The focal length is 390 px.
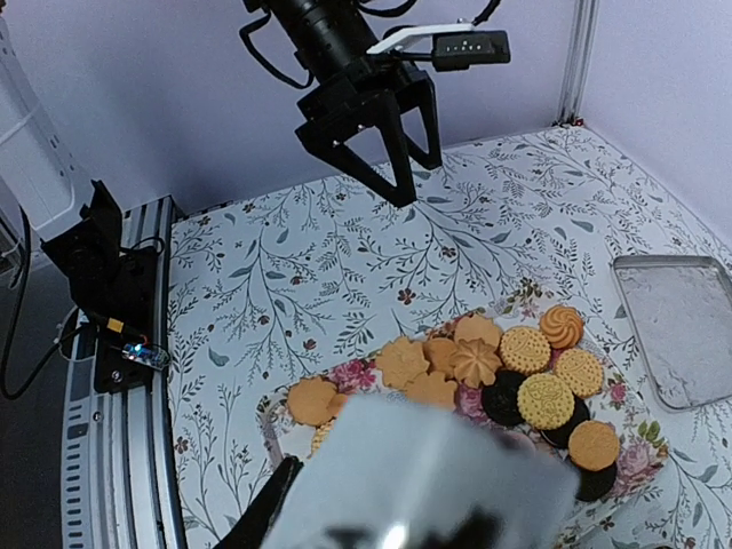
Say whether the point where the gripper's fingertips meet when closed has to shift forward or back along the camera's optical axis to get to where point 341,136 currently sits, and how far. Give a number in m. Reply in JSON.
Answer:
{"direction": "forward", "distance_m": 0.145}

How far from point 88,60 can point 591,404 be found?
2.203 ft

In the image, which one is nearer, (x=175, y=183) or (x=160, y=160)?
(x=160, y=160)

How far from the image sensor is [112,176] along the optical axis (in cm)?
48.2

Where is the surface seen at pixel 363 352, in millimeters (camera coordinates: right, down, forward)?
(-4, 71, 341)

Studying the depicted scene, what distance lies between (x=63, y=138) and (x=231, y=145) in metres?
0.26

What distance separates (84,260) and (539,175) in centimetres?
55.2

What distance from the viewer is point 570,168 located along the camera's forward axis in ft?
1.68

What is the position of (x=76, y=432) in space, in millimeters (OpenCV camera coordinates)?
(-289, 159, 289)

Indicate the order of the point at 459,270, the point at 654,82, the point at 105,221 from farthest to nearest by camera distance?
the point at 654,82, the point at 459,270, the point at 105,221

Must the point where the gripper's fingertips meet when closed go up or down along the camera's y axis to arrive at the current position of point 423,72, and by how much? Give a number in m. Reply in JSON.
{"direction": "up", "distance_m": 0.222}

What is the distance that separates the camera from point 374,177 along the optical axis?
0.26 m

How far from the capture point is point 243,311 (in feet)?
1.25

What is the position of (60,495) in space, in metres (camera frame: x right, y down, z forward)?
(-0.290, 0.210, 0.245)

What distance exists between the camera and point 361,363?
31.9 centimetres

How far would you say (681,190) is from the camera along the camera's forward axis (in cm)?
46.3

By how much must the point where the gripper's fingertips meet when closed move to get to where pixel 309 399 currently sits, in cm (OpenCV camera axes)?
(-4.7, 4.7, 19.9)

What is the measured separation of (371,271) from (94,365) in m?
0.32

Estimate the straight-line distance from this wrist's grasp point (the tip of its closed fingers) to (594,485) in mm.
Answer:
237

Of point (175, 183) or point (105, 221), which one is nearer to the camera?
point (105, 221)

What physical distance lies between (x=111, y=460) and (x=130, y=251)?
0.27 m

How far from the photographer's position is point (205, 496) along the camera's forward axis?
0.26 meters

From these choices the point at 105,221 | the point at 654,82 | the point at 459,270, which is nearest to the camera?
the point at 105,221

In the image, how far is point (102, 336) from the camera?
350mm

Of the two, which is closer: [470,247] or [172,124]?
[470,247]

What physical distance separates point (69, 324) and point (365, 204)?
408 millimetres

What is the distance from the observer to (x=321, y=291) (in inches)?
15.44
